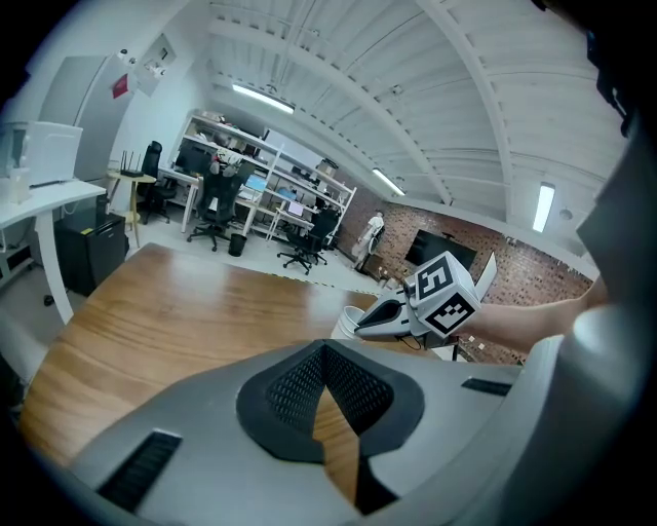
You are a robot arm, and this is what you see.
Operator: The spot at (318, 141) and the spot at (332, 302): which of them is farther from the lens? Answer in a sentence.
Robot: The spot at (318, 141) sits farther back.
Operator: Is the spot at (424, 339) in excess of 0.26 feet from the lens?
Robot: Yes
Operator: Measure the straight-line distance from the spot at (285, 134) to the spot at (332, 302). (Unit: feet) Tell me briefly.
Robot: About 12.9 feet.
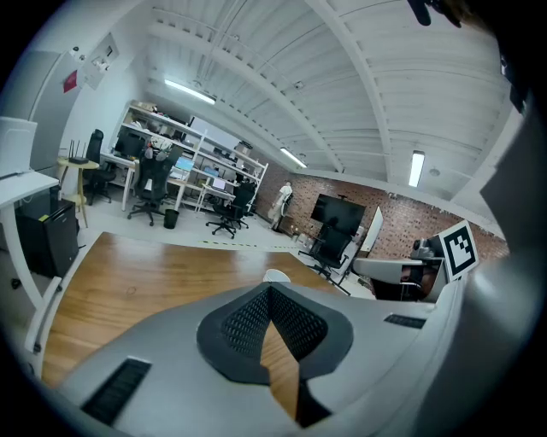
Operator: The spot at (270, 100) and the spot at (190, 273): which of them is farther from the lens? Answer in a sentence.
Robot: The spot at (270, 100) sits farther back.
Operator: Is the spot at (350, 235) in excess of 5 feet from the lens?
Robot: Yes
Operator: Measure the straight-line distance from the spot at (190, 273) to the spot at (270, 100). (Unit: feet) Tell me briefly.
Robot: About 10.2 feet.
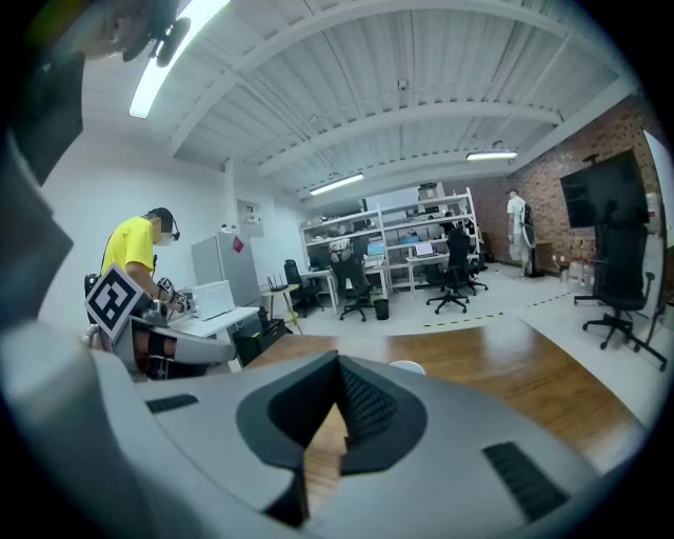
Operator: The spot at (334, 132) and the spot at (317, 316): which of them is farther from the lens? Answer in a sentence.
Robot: The spot at (317, 316) sits farther back.
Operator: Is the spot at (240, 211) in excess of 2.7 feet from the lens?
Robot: Yes
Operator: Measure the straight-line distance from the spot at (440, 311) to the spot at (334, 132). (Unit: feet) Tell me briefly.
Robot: About 9.8 feet.
